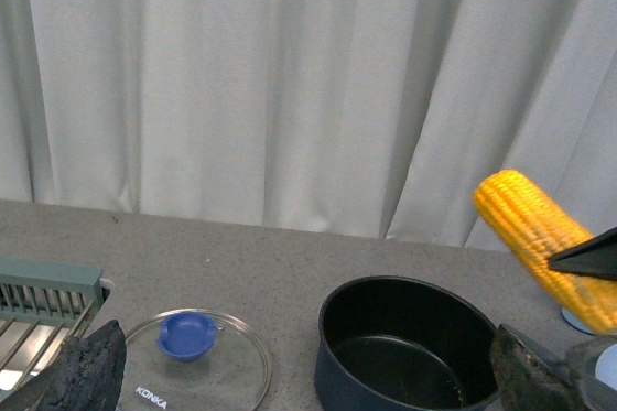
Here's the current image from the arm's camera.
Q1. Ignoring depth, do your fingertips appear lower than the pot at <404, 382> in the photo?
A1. No.

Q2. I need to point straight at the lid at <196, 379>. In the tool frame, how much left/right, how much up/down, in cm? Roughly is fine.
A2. The in-plane displacement from the gripper axis to the lid at <196, 379> amounts to 8 cm to the left and 27 cm down.

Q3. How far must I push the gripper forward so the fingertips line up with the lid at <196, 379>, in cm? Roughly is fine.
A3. Looks like 25 cm.

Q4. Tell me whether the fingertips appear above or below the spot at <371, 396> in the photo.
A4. The fingertips appear above the spot at <371, 396> in the photo.

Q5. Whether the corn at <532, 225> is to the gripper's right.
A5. Yes.

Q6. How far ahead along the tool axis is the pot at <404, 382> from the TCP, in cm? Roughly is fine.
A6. 25 cm more.

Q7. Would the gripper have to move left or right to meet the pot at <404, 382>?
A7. I'm going with right.

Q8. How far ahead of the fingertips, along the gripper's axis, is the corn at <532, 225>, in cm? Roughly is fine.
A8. About 18 cm along the axis.

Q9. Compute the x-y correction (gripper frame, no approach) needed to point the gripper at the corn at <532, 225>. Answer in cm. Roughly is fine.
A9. You'd move 16 cm to the right and 6 cm down.

